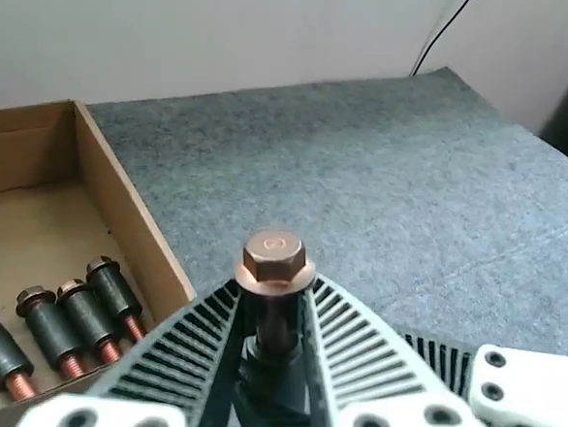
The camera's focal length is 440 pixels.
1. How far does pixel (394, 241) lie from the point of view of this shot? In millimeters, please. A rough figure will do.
346 millimeters.
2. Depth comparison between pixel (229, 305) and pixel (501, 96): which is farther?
Pixel (501, 96).
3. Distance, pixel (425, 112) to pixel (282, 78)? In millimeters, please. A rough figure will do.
173 millimeters.
